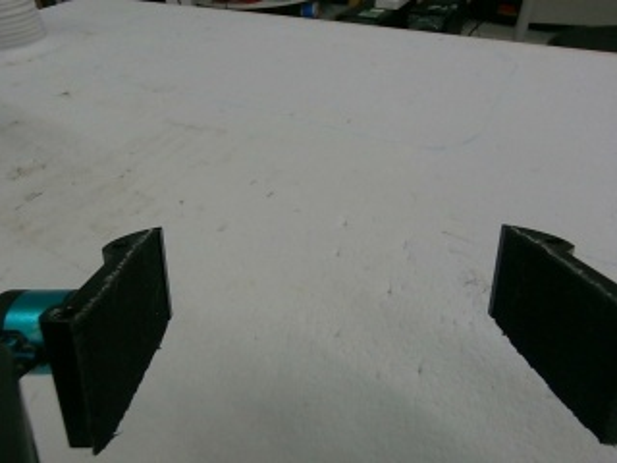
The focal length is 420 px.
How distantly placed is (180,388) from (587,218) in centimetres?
18.1

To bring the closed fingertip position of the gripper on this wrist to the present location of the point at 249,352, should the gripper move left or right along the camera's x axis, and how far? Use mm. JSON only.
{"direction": "left", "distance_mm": 22}

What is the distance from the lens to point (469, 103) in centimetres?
27.7

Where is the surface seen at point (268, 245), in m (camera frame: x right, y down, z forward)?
(-0.017, 0.006, 0.180)

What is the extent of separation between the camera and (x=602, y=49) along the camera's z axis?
0.907m

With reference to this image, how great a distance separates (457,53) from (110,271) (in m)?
0.349

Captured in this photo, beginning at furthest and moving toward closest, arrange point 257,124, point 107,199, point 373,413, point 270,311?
1. point 257,124
2. point 107,199
3. point 270,311
4. point 373,413

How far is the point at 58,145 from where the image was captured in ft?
0.830

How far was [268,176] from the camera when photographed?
0.720 ft

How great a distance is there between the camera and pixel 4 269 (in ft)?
0.564

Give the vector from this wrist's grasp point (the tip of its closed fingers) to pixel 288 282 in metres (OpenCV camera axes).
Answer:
(-0.010, 0.012, 0.052)

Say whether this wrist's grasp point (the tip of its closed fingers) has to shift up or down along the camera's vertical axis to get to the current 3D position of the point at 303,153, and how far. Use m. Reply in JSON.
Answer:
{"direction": "up", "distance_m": 0.052}

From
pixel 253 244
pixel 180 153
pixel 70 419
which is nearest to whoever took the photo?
pixel 70 419

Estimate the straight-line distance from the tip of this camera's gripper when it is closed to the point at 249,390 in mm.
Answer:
50

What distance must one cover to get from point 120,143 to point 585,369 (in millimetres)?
254

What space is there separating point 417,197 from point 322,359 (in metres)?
0.099

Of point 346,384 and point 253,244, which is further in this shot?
point 253,244

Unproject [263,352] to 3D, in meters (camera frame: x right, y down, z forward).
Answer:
(-0.016, 0.041, 0.141)

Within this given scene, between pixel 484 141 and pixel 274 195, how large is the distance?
124mm

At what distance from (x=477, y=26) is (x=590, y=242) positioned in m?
2.023

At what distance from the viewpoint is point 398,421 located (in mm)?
124

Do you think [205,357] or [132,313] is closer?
[132,313]

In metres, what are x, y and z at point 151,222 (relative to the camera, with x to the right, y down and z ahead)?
(-0.074, -0.004, 0.194)

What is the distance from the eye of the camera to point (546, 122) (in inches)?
10.00

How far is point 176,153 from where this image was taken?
24.0 cm

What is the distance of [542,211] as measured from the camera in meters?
0.193
